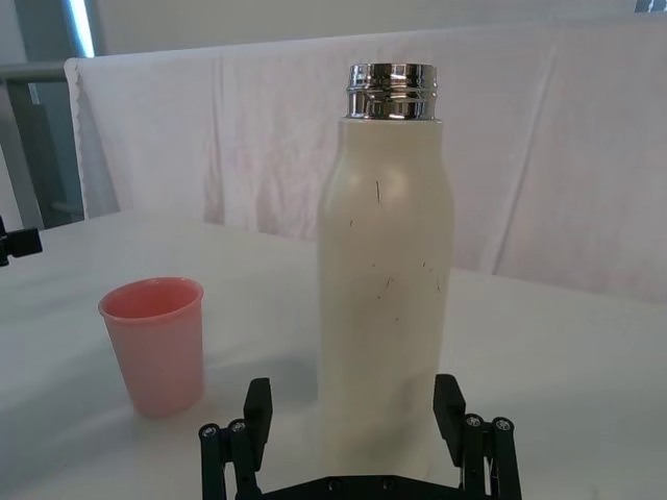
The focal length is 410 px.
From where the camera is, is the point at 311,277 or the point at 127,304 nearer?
the point at 127,304

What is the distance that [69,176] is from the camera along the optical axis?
43.86 inches

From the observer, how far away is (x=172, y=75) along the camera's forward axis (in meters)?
0.760

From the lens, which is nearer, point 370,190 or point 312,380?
point 370,190

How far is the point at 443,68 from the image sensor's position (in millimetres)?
539

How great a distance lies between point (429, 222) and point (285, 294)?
32.9cm

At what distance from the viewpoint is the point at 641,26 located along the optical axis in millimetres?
438

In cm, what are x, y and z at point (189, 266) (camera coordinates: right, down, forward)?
(-20.6, 1.3, 57.0)

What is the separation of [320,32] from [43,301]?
0.716 metres

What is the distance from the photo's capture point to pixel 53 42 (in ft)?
3.633

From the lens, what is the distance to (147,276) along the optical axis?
532mm

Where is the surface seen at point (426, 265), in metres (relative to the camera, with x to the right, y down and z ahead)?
(0.039, 0.004, 0.181)

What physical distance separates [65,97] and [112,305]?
1004mm

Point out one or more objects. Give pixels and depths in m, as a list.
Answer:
- cream-white thermos [387, 271]: 0.177 m
- pink cup lid [157, 342]: 0.264 m

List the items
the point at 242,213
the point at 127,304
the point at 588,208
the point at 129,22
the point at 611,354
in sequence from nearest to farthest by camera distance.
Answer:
the point at 127,304, the point at 611,354, the point at 588,208, the point at 242,213, the point at 129,22

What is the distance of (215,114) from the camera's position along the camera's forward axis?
740mm

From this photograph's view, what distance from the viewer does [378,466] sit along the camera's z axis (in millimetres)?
207

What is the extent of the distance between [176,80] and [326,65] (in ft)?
1.046
